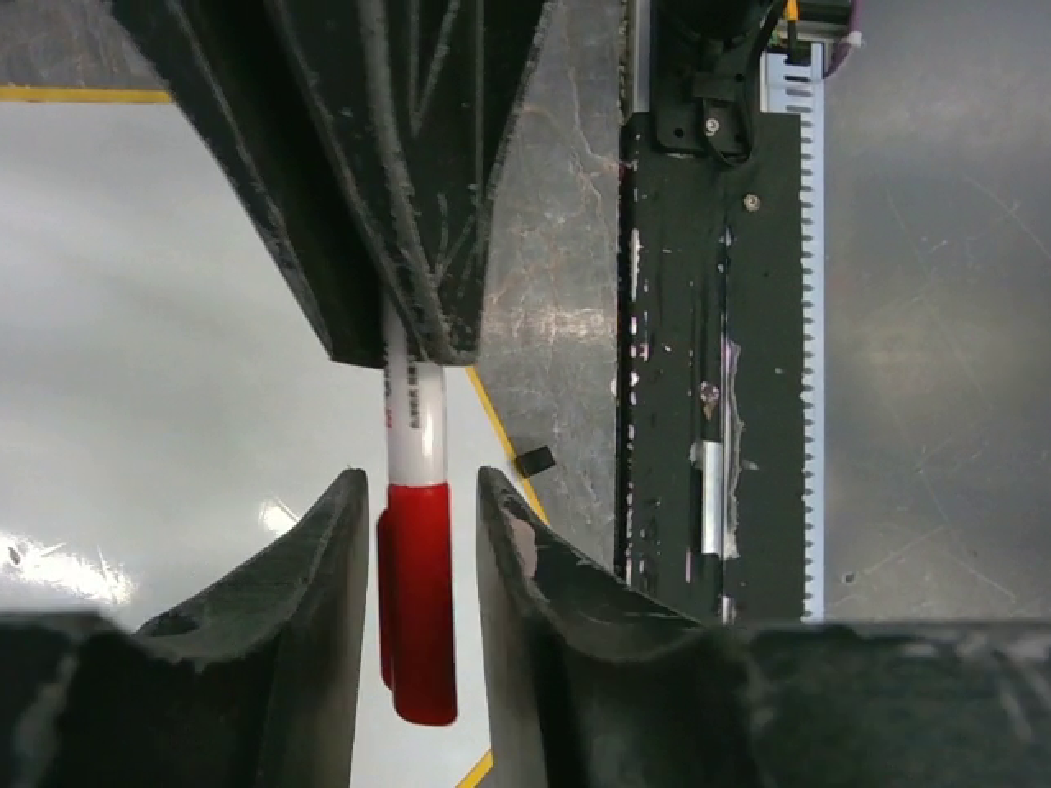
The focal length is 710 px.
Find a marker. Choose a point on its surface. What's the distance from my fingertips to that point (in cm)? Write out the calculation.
Where the fingertips would meet: pixel (420, 485), depth ≈ 14.9 cm
Marker: pixel (416, 521), depth ≈ 11.5 cm
Ahead = object depth − fingertip depth = 11.5 − 14.9 = -3.4 cm
Right of the fingertips ≈ 0.0 cm
Down from the fingertips ≈ 0.2 cm
Distance = √(ahead² + right² + down²) = √((-3.4)² + 0.0² + 0.2²) = 3.4 cm
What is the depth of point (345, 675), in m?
0.102
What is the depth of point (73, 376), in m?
0.248
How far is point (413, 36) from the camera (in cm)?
8.2
